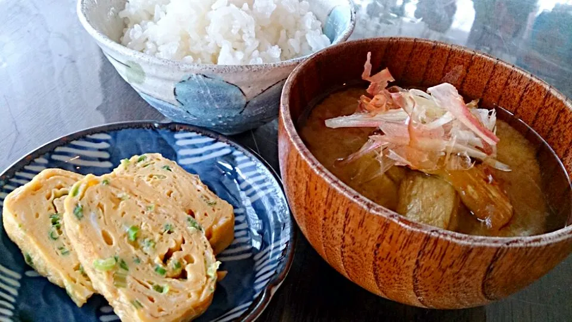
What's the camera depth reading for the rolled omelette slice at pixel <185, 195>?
Somewhere near 281 mm.
